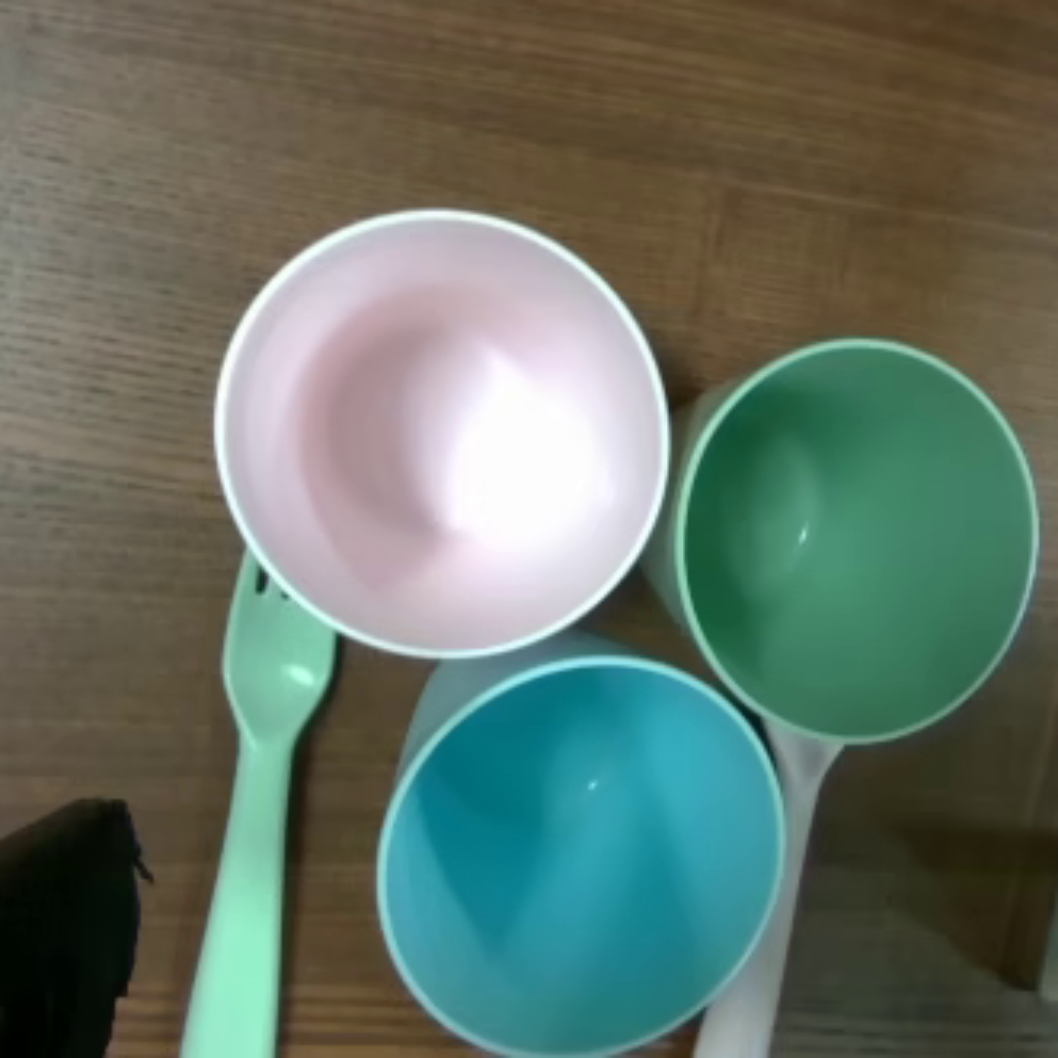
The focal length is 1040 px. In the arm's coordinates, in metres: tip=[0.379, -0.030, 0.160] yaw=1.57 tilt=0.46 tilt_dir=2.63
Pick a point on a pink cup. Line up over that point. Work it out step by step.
Pink cup: pixel (442, 404)
Spot straight below the gripper: (516, 647)
Gap right in the image: about -0.009 m
Gap up in the image: about 0.044 m
Image right, in the arm's axes = (cos(yaw), sin(yaw)) = (cos(1.57), sin(1.57)) = (0.001, 1.000)
Image up, in the arm's axes = (-sin(yaw), cos(yaw)) = (-1.000, 0.001)
Move = gap right * image right + gap up * image up = -0.009 * (0.001, 1.000) + 0.044 * (-1.000, 0.001) = (-0.044, -0.009) m
Goal = tip + move = (0.379, -0.030) + (-0.044, -0.009) = (0.335, -0.039) m
Length of the move = sqrt((-0.044)^2 + (-0.009)^2) = 0.045 m
Lined up before the move (within 0.02 m)? 0.045 >= 0.02, so no
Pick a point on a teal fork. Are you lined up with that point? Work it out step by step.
Teal fork: pixel (279, 640)
Spot straight below the gripper: (516, 647)
Gap right in the image: about -0.047 m
Gap up in the image: about -0.012 m
Image right, in the arm's axes = (cos(yaw), sin(yaw)) = (cos(1.57), sin(1.57)) = (0.001, 1.000)
Image up, in the arm's axes = (-sin(yaw), cos(yaw)) = (-1.000, 0.001)
Move = gap right * image right + gap up * image up = -0.047 * (0.001, 1.000) + (-0.012) * (-1.000, 0.001) = (0.012, -0.047) m
Goal = tip + move = (0.379, -0.030) + (0.012, -0.047) = (0.391, -0.077) m
Length of the move = sqrt(0.012^2 + (-0.047)^2) = 0.049 m
Lined up (within 0.02 m)? 0.049 >= 0.02, so no
